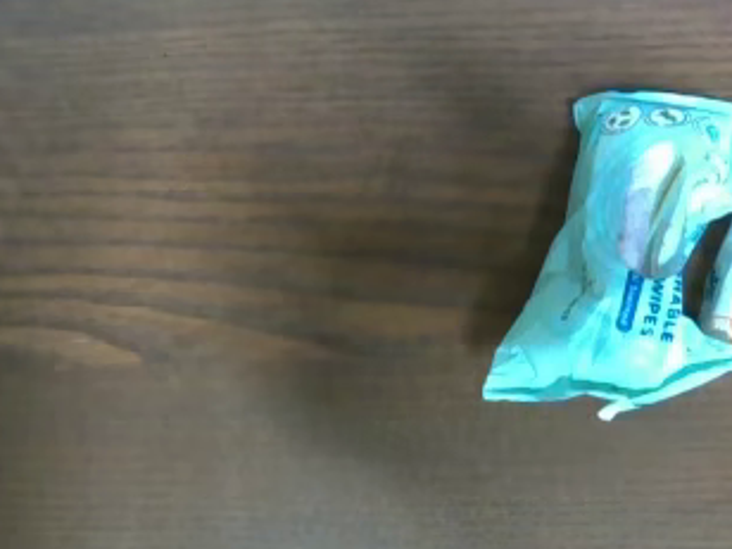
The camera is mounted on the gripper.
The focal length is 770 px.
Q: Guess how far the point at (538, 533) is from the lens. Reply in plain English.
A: 9.9 in from the camera.
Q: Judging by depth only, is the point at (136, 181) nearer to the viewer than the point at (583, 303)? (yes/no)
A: no
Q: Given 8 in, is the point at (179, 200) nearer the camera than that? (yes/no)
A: no
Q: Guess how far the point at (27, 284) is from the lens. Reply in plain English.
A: Approximately 11.5 in.
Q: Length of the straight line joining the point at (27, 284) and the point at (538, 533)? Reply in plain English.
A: roughly 8.2 in
